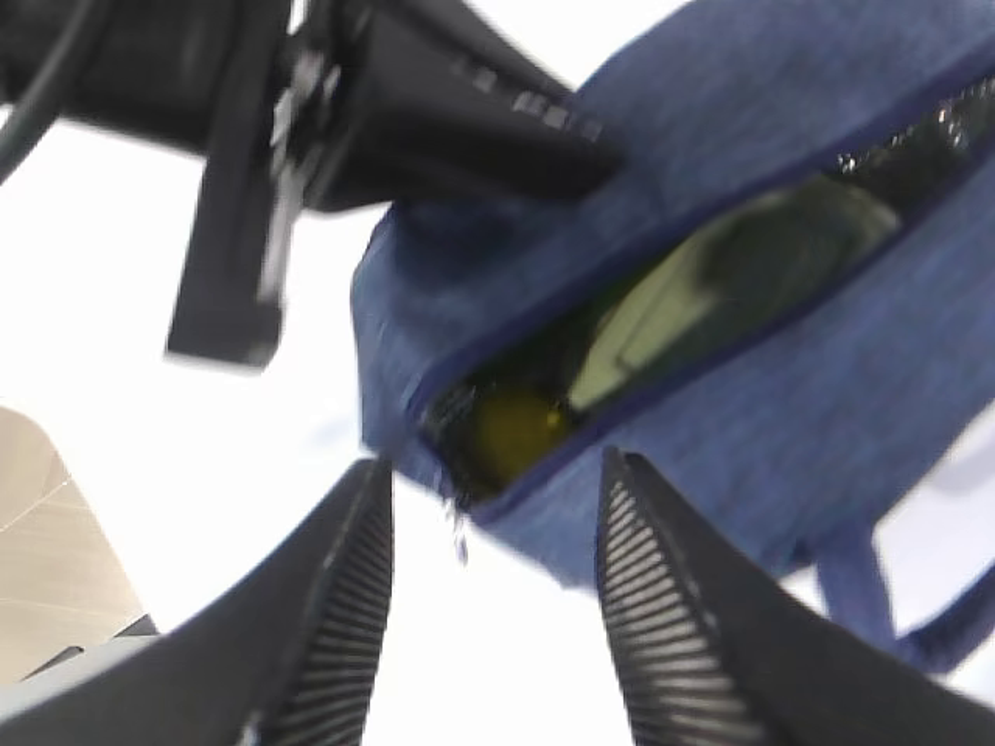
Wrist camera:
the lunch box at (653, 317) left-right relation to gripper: right
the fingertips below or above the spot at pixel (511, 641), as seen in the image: above
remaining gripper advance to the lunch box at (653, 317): 7.0 cm
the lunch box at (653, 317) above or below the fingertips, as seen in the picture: above
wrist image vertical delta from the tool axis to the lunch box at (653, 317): 0.3 cm up
